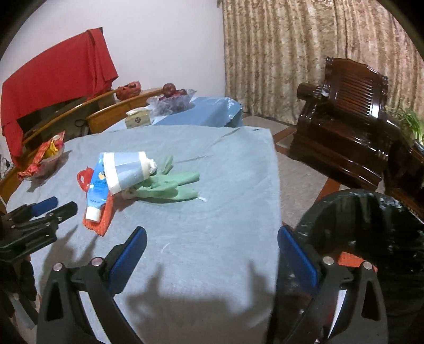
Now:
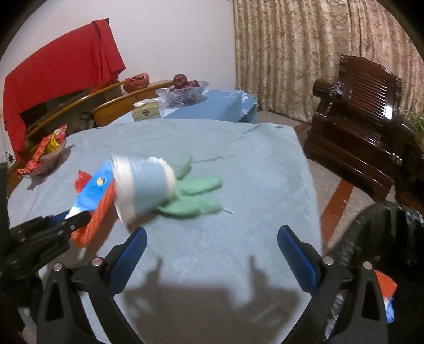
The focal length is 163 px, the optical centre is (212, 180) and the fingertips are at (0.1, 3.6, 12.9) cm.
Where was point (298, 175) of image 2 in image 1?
[266, 169]
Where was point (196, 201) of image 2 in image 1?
[175, 190]
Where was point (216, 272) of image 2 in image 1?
[191, 245]
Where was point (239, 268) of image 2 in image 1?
[210, 245]
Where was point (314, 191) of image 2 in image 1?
[279, 181]
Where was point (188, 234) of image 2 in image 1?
[168, 216]
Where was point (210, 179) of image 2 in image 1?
[189, 173]
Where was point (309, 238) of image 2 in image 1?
[269, 218]
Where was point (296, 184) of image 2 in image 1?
[262, 176]
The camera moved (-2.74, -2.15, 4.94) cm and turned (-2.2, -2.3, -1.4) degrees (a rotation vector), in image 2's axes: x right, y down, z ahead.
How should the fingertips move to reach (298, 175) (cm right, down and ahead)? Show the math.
Same point in image 1: (266, 169)
Lens distortion: too large to triangulate
Depth ≈ 23.9 cm
Right of the camera ≈ 14.1 cm
Down from the camera ≈ -0.9 cm
Offset = (right, down, depth) - fingertips = (14.1, -0.9, 23.9) - (0.1, 3.6, 12.9) = (14.0, -4.5, 11.0) cm
Between the fingers? no
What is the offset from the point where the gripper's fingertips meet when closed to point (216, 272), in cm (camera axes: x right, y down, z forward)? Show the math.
Same point in image 1: (191, 245)
Lens distortion: too large to triangulate
Depth ≈ 15.5 cm
Right of the camera ≈ 0.5 cm
Down from the camera ≈ 9.9 cm
Offset = (right, down, depth) - fingertips = (0.5, 9.9, 15.5) - (0.1, 3.6, 12.9) = (0.4, 6.3, 2.6) cm
Between the fingers? no
